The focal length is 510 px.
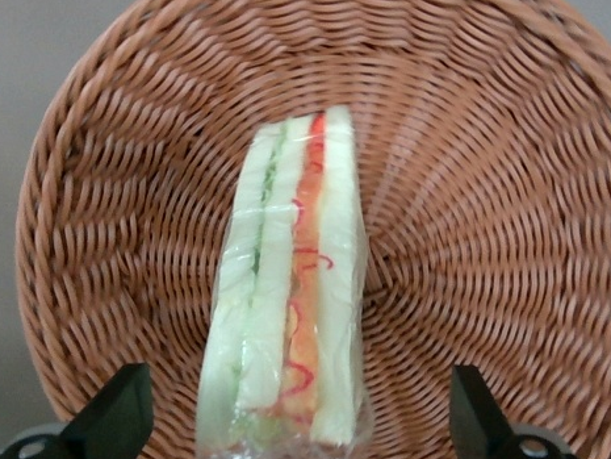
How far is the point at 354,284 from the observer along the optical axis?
0.18 metres

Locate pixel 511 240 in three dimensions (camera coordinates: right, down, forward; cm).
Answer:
(10.5, 0.5, 25.1)

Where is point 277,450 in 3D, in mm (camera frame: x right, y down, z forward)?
(-8, 67, 159)

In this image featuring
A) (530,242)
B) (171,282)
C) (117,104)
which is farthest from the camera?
(171,282)

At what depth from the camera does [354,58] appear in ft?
0.80

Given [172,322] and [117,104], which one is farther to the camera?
[172,322]

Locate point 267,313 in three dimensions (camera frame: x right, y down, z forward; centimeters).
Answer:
(-1.2, 2.8, 17.3)

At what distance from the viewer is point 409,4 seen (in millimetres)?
215

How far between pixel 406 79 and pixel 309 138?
2.48 inches

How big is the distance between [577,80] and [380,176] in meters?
0.10

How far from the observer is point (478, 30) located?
21.3 centimetres

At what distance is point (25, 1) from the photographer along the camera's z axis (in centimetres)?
26.8

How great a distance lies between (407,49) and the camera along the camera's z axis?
237mm

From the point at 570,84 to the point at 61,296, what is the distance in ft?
0.81

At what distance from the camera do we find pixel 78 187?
9.40 inches

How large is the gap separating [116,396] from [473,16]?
193mm

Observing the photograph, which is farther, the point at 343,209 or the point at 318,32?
the point at 318,32

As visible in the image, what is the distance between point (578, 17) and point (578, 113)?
0.04 meters

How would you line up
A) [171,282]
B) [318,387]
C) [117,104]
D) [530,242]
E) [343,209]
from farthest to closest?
[171,282]
[530,242]
[117,104]
[343,209]
[318,387]

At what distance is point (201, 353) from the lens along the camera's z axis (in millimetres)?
281

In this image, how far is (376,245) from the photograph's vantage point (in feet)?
0.86

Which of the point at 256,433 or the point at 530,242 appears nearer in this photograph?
the point at 256,433

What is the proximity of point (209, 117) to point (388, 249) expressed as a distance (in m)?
0.11
